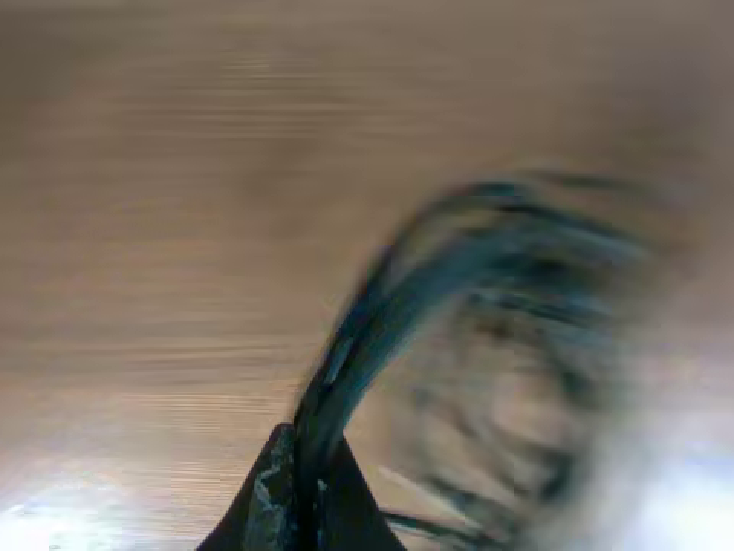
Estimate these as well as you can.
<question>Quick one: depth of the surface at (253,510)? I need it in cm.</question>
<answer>6 centimetres.</answer>
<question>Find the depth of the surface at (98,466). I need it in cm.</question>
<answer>32 centimetres.</answer>
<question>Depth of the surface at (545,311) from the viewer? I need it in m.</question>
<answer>0.33 metres.</answer>
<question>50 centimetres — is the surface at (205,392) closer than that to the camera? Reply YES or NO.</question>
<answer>YES.</answer>
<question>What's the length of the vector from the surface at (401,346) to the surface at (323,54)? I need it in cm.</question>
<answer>21 centimetres.</answer>
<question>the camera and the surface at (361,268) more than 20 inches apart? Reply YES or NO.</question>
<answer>NO.</answer>
